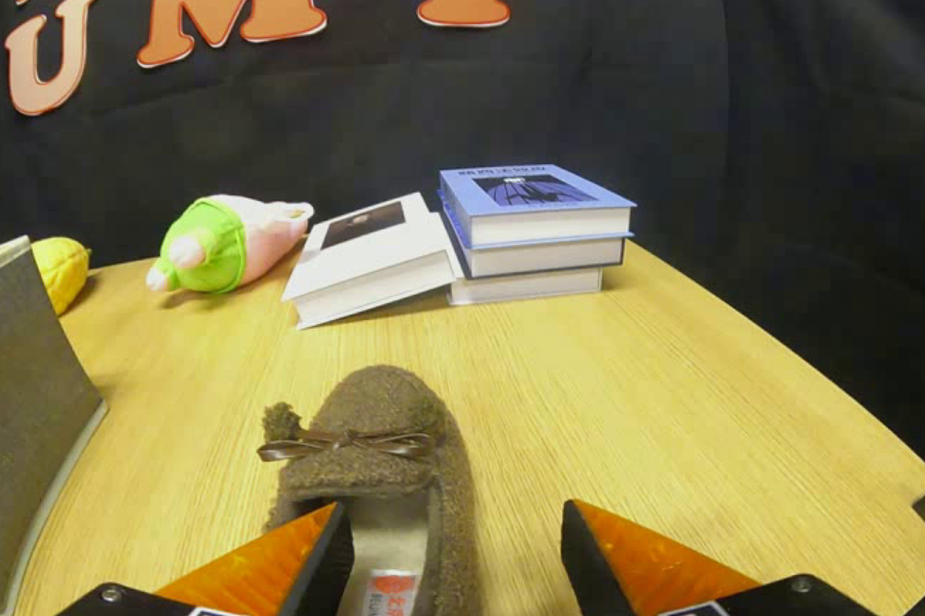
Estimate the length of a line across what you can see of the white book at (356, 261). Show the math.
Physical size ≈ 16.8 cm
Edge pixels: (287, 283), (447, 234)
Size in the image = √((447 - 287)² + (283 - 234)²) = 167 px
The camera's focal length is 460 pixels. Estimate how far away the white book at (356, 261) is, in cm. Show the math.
Depth = focal length · physical size / size in the image = 460 · 16.8 / 167 = 46.3 cm
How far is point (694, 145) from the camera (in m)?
0.75
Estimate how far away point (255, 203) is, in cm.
48.2
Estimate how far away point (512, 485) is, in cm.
23.0
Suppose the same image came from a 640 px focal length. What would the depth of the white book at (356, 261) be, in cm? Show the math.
Depth = focal length · physical size / size in the image = 640 · 16.8 / 167 = 64.4 cm
